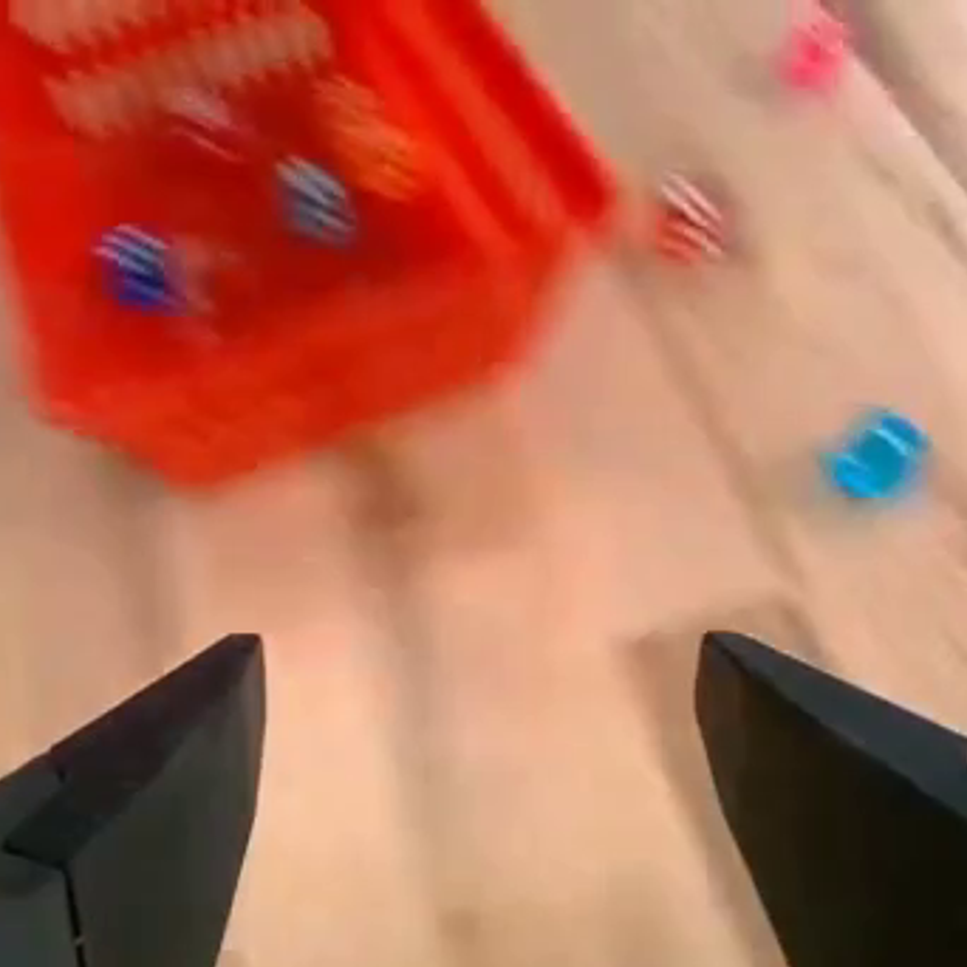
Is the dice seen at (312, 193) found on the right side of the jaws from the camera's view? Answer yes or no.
No
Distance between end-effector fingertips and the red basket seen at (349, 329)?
Approximately 3.1 inches
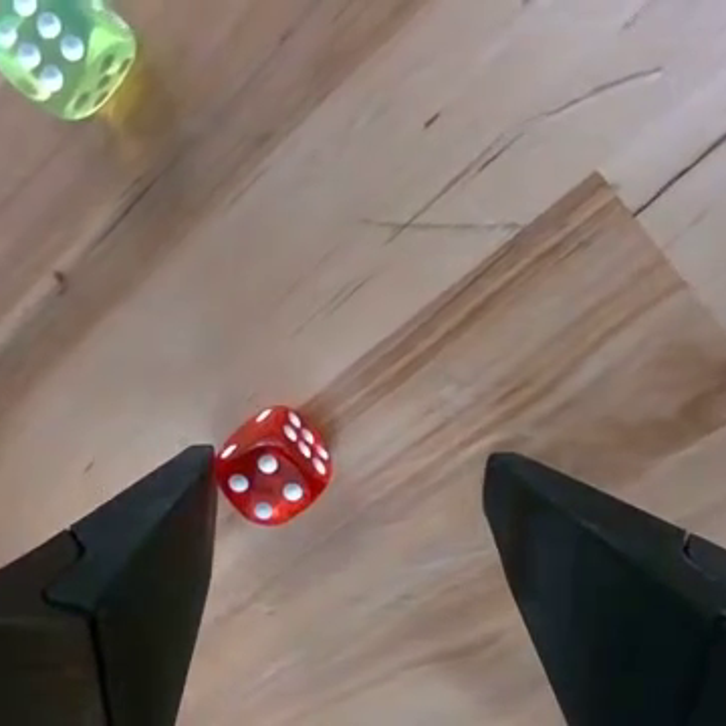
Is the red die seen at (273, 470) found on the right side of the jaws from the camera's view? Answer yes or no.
No
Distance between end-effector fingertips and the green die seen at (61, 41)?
Approximately 3.1 inches
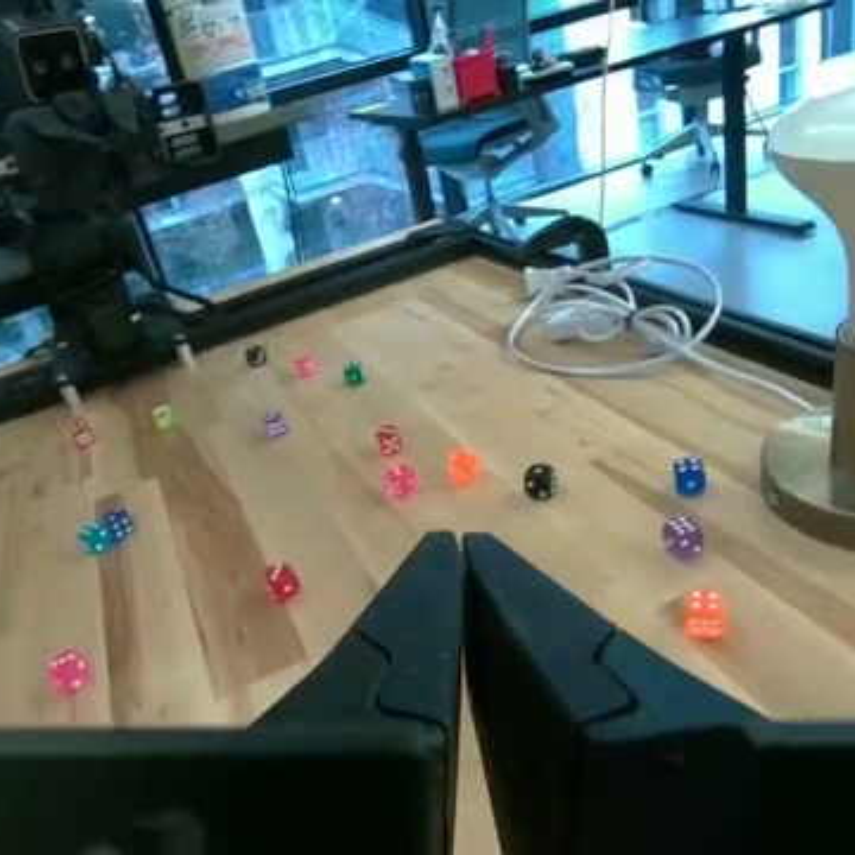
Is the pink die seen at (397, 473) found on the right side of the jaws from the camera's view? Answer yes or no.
No
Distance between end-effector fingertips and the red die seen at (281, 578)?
Approximately 11.5 inches
